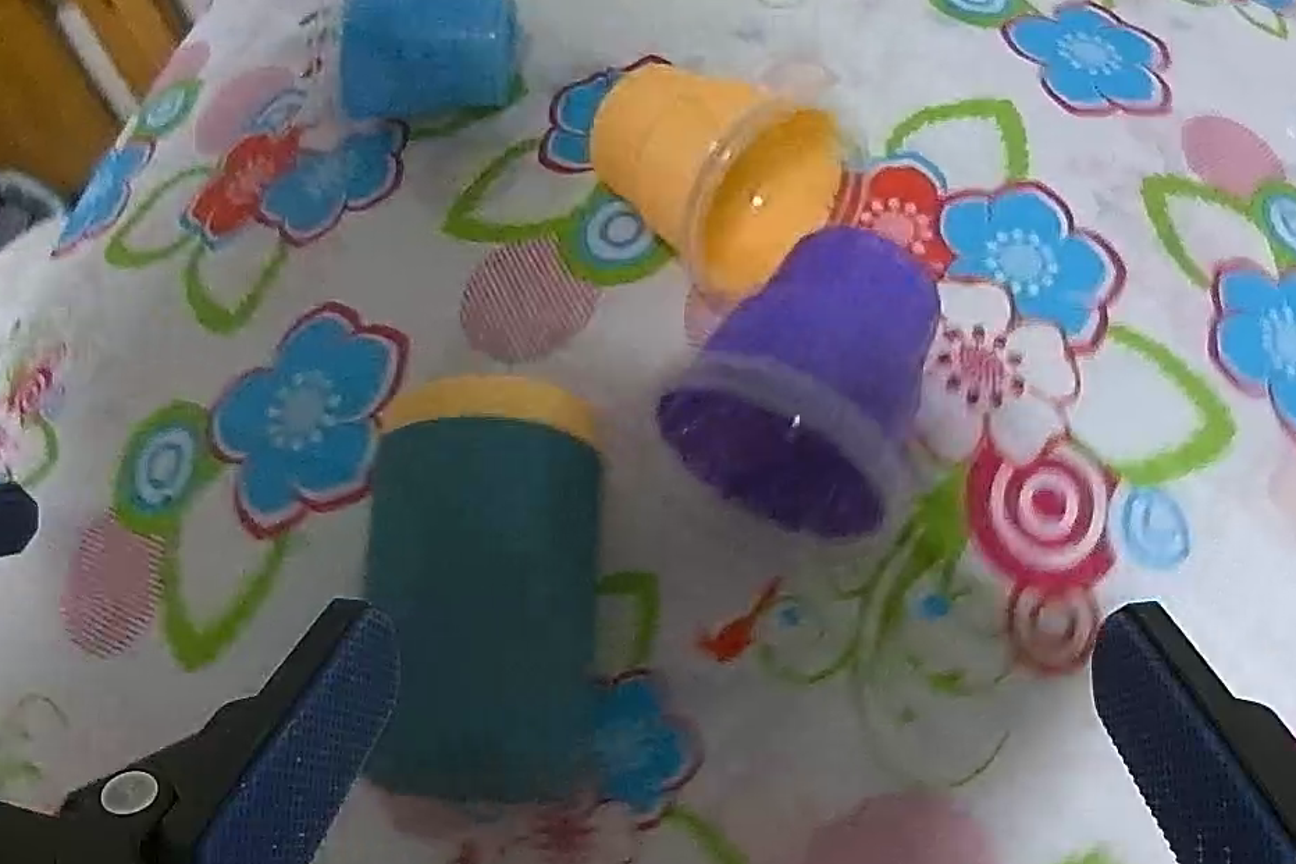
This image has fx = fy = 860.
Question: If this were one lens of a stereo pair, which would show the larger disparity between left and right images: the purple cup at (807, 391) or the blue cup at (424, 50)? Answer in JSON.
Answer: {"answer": "the purple cup"}

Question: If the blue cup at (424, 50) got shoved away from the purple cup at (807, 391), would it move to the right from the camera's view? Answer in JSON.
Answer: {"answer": "no"}

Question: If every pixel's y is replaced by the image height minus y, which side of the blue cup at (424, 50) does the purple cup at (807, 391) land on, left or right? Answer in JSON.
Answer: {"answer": "right"}

